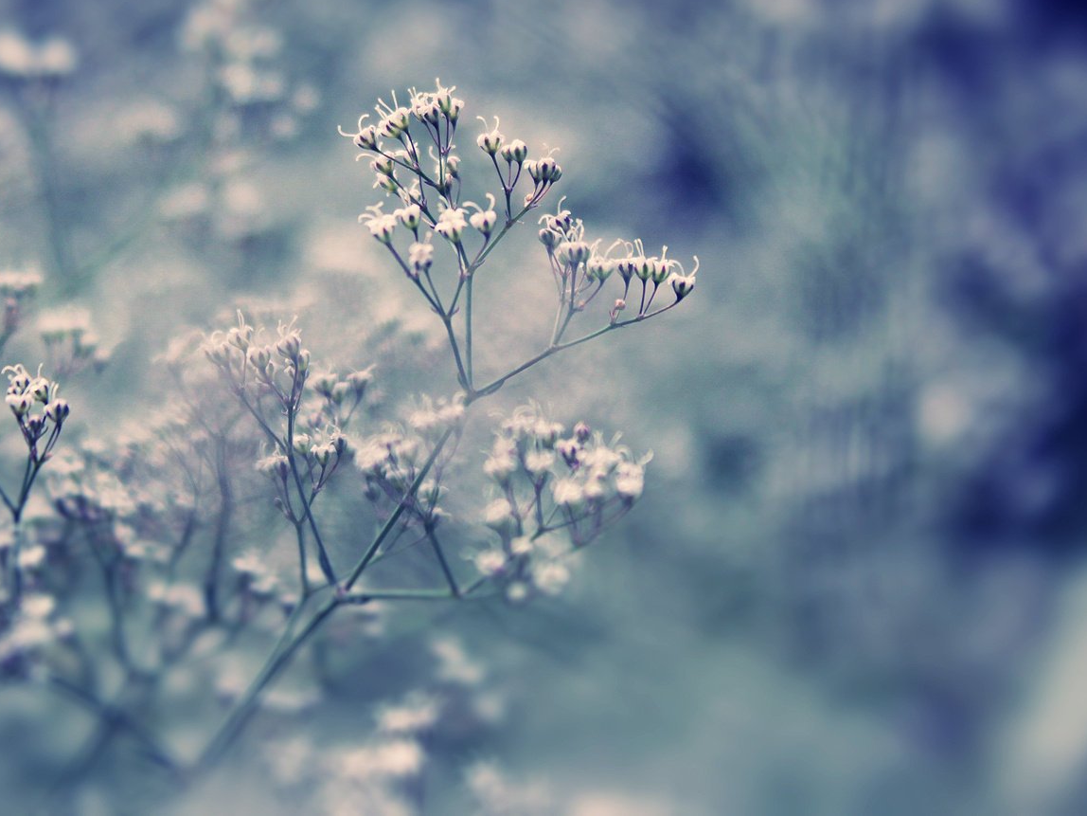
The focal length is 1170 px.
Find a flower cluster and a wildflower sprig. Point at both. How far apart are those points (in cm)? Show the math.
Flower cluster: pixel (481, 226), depth ≈ 15.7 cm
Wildflower sprig: pixel (430, 436), depth ≈ 16.9 cm
Offset in the image plane ≈ 3.1 cm
Depth offset = 16.9 - 15.7 = 1.2 cm
Straight-line distance = √(offset in the image plane² + depth offset²) = √(3.1² + 1.2²) = 3.3 cm
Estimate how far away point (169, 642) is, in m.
0.219
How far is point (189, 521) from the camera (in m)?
0.191
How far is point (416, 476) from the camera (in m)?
0.165
